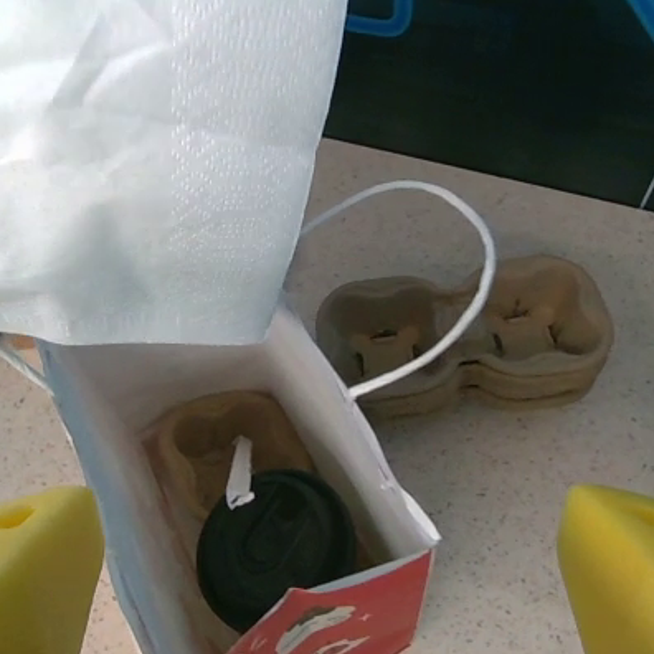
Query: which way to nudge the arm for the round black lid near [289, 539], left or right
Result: left
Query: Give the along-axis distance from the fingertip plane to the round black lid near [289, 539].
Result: approx. 17.7 centimetres
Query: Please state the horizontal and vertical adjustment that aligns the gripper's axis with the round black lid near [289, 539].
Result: left by 1.8 centimetres; down by 20.4 centimetres
